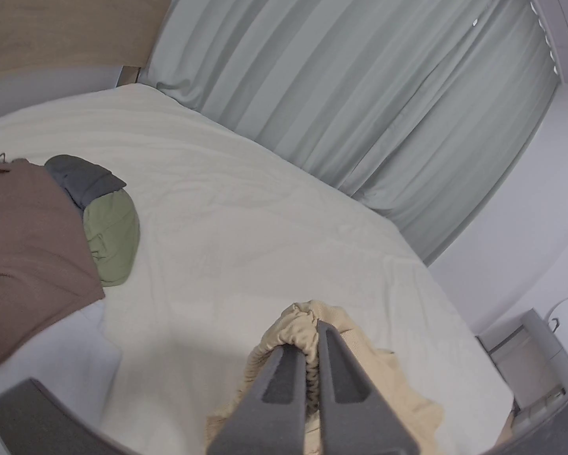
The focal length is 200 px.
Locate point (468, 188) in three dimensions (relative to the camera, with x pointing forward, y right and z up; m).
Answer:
(1.326, 1.586, 0.333)

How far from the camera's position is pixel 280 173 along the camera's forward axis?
3.050 ft

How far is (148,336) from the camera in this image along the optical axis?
0.21 m

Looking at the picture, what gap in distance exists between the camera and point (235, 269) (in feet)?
1.20

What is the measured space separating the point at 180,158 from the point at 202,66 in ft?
2.33

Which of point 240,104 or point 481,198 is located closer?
point 240,104

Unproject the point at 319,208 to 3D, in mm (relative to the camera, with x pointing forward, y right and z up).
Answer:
(845, 148, 81)

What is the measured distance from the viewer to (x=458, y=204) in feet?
4.66

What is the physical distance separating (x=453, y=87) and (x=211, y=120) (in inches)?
60.36

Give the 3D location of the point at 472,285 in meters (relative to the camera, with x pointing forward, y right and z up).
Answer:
(1.368, 1.705, -0.563)

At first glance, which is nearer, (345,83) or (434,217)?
(345,83)

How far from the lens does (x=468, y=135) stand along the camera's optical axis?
106.2 cm

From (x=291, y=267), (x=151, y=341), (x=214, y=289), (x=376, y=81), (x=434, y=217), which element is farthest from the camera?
(x=434, y=217)

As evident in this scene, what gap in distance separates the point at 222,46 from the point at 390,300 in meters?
1.33

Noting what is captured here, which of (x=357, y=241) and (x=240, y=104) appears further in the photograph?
(x=240, y=104)

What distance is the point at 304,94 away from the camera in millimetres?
980

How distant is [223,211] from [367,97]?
42.66 inches

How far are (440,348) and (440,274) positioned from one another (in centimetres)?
161.2

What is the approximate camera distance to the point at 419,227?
156.5cm

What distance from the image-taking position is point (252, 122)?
3.496 ft

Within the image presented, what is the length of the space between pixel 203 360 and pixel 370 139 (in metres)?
1.34

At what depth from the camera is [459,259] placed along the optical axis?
1.53 meters

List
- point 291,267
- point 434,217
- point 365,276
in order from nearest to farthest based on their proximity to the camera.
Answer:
point 291,267 < point 365,276 < point 434,217
